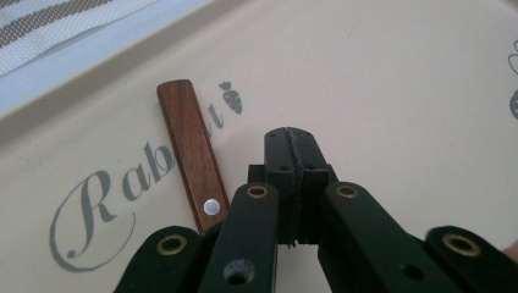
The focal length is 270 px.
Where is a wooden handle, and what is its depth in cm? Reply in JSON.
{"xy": [175, 92], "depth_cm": 12.1}
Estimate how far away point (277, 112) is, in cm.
13.7
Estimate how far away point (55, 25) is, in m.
0.139
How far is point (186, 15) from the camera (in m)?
0.140
